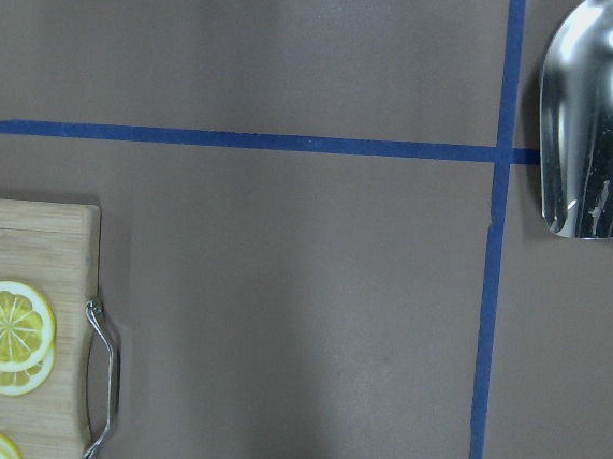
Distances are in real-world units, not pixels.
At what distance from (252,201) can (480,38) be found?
17.9 cm

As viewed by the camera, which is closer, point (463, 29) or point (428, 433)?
point (463, 29)

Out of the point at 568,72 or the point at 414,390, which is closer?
the point at 568,72

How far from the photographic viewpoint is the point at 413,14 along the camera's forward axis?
31.4cm

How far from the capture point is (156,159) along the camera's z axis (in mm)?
330

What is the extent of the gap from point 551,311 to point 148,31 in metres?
0.320

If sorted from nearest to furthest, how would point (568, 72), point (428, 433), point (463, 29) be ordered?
point (568, 72) → point (463, 29) → point (428, 433)

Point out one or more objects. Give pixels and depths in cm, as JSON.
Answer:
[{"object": "metal scoop", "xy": [594, 108], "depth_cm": 29.3}]

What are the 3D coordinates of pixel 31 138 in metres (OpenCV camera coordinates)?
(-0.185, -0.061, 0.333)

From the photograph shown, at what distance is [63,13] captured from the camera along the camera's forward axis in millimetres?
326

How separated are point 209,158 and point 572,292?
252mm

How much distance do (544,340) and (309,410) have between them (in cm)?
16.2

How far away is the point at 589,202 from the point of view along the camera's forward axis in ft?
0.998

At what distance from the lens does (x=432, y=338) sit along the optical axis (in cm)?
32.9

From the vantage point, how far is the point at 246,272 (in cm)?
33.3

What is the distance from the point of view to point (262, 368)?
0.337 metres

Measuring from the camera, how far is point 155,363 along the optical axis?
1.115 feet

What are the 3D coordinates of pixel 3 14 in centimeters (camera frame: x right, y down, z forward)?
(-20.3, -14.4, 32.8)
